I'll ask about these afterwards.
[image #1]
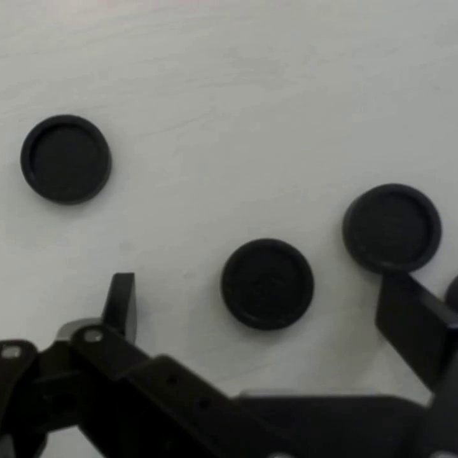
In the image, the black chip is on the left.
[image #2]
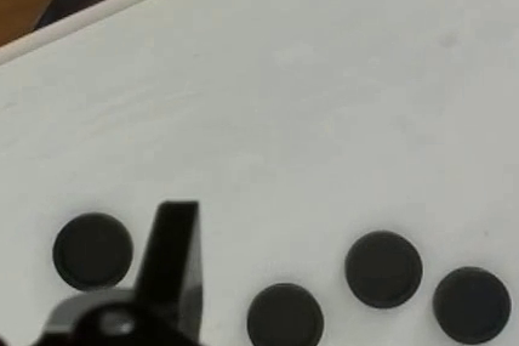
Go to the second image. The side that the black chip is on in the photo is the right.
